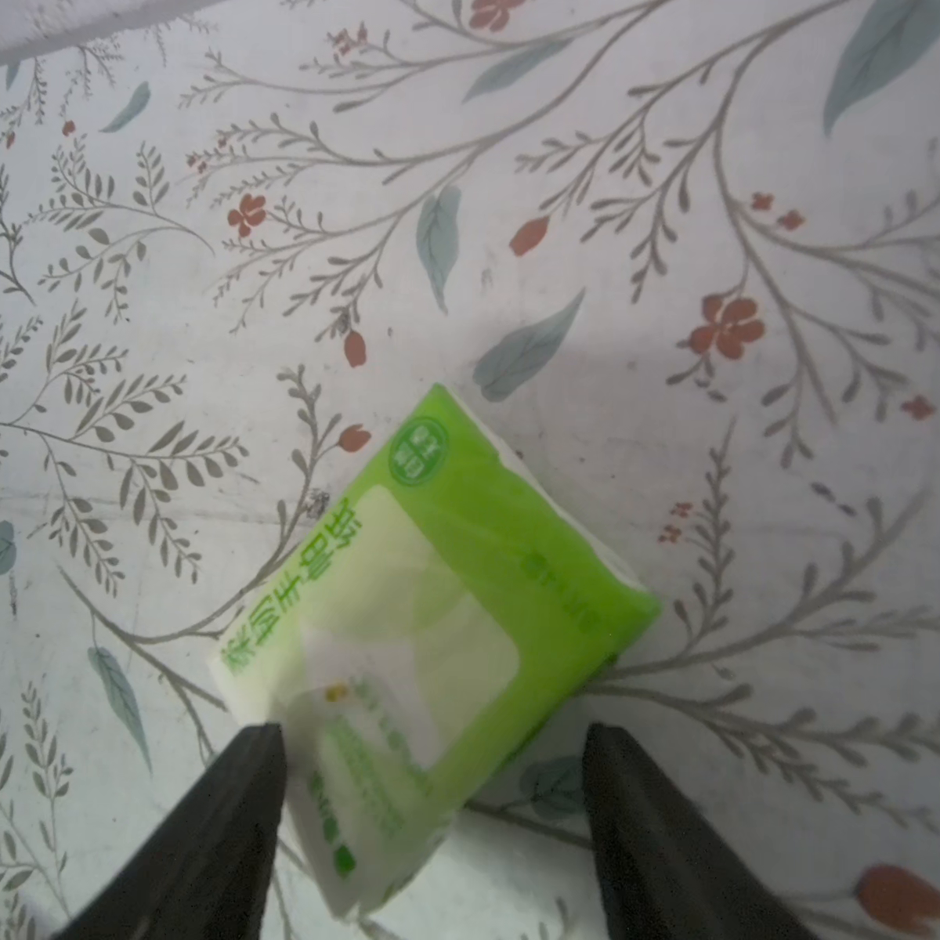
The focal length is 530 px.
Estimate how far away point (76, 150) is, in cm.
21.9
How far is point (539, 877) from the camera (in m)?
0.100
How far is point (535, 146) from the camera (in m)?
0.133
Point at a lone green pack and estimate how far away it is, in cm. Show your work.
Location: (443, 586)
Opposite edges: (290, 773), (548, 497)
Apparent size = √((548 - 290)² + (773 - 497)²) = 378 px
Actual size ≈ 6.3 cm
Distance = focal length · actual size / apparent size = 530 · 6.3 / 378 = 8.8 cm
